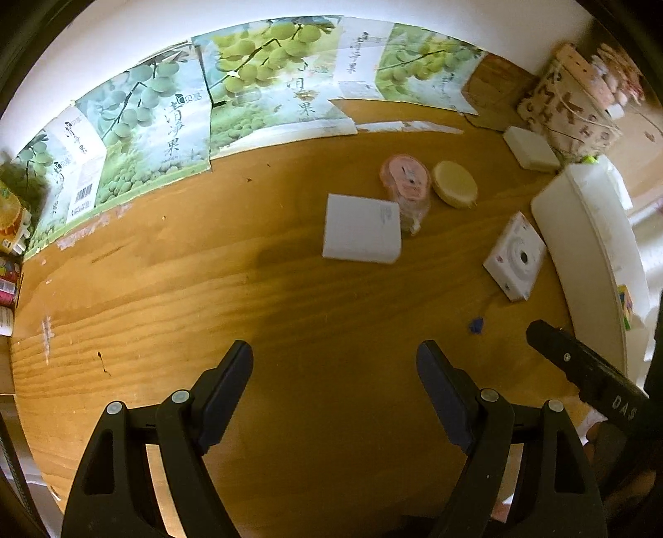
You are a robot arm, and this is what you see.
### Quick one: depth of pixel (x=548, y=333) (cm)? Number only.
11.5

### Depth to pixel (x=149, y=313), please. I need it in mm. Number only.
168

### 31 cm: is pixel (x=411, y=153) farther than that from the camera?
No.

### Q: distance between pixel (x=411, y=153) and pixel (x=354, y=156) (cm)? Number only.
6.4

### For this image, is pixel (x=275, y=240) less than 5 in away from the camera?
No.

